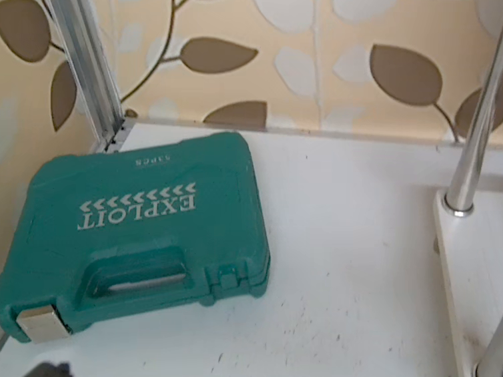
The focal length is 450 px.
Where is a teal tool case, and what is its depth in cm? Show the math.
Pixel: (133, 232)
Edge pixels: (8, 258), (261, 207)
Apparent span = √((261 - 8)² + (258 - 207)²) = 258 px
Real span ≈ 23.9 cm
Distance = focal length · real span / apparent span = 450 · 23.9 / 258 = 41.7 cm
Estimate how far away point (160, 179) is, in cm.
48.3
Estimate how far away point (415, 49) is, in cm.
56.0
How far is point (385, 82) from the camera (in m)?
0.593
